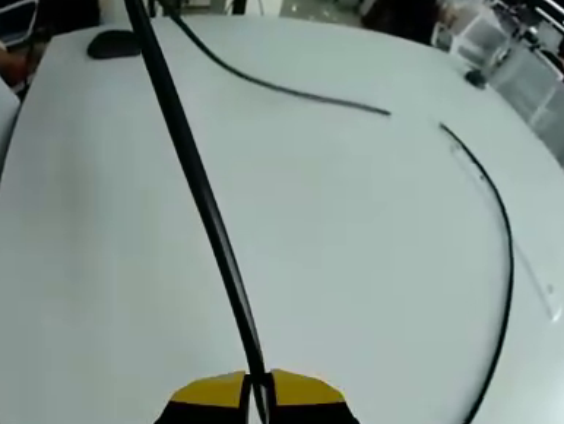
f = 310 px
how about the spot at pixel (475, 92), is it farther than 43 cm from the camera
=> Yes.
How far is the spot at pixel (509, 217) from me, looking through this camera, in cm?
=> About 37.3 cm.
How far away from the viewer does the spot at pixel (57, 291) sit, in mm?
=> About 174 mm.
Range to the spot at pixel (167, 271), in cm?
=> About 21.0 cm.
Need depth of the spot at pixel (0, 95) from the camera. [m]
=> About 0.241 m.
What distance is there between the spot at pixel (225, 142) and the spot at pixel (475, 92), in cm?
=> About 74.1 cm.
